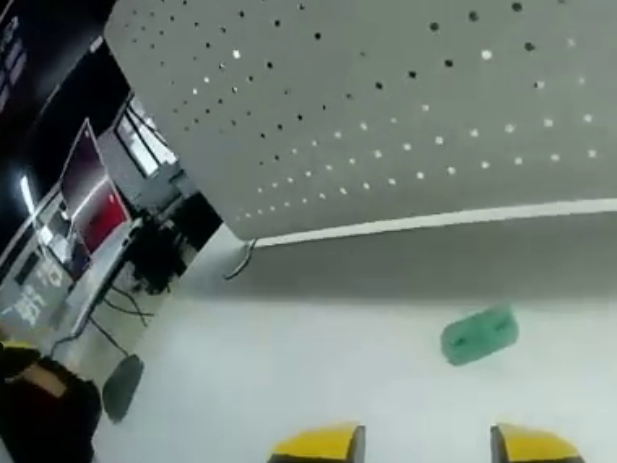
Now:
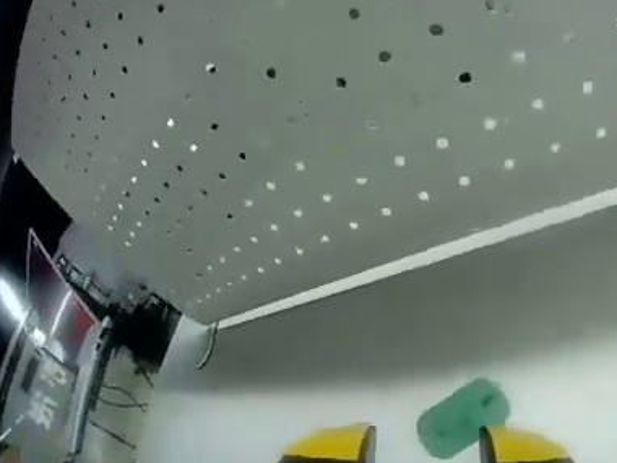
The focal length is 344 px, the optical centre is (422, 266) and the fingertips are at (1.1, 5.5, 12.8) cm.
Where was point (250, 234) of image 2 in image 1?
[305, 169]
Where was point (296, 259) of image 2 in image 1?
[339, 197]
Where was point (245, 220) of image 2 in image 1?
[304, 156]
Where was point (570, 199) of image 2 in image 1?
[589, 197]
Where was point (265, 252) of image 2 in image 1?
[313, 187]
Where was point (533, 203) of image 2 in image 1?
[560, 193]
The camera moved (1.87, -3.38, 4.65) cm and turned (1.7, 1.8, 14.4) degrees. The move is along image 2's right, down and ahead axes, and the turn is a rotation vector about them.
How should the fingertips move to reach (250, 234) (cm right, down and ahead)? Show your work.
Same point in image 1: (305, 169)
Lens distortion: too large to triangulate
Estimated depth ~ 22.5 cm
Right of the camera ~ -12.4 cm
Down from the camera ~ -2.3 cm
Offset = (right, down, depth) - fingertips = (-12.4, -2.3, 22.5) - (1.1, 5.5, 12.8) = (-13.5, -7.8, 9.7) cm
Between the fingers? no
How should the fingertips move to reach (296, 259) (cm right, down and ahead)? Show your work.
Same point in image 1: (339, 197)
Lens distortion: too large to triangulate
Estimated depth ~ 24.2 cm
Right of the camera ~ -9.3 cm
Down from the camera ~ -0.5 cm
Offset = (right, down, depth) - fingertips = (-9.3, -0.5, 24.2) - (1.1, 5.5, 12.8) = (-10.4, -6.0, 11.4) cm
Between the fingers? no
